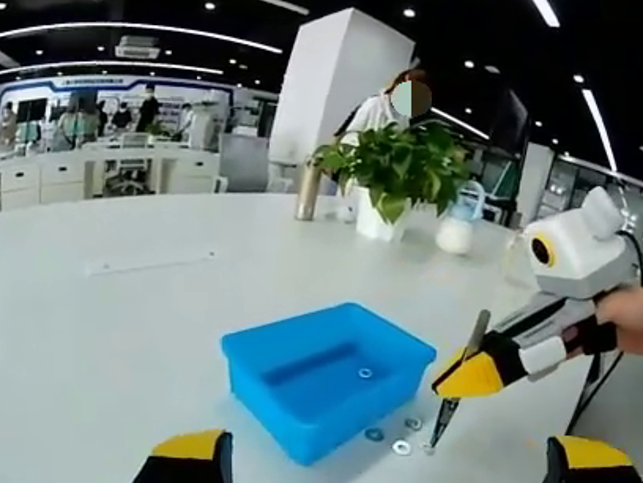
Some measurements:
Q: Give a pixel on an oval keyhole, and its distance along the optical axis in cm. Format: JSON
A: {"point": null, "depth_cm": null}
Q: Where in the image can you see any container? Format: JSON
A: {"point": [282, 382]}
